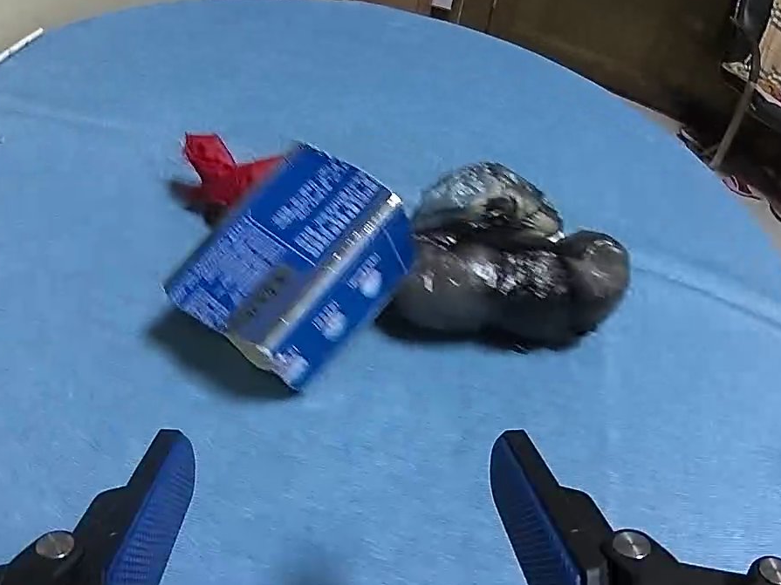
Q: Before the grasp: does the blue carton near x=292, y=270 fit within a 5 cm grip aperture?
A: No.
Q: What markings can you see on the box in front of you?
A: It has blurry white printed text and a pale silvery stripe.
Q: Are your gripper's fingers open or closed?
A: They are open, with a wide gap between them.
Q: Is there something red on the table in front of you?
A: Yes, a red crumpled-looking item lies towards the back of the group of objects.
Q: What's the length of the vector from the object near x=515, y=261 to the red scrap near x=222, y=170? Reply in plain English.
A: 16.3 cm
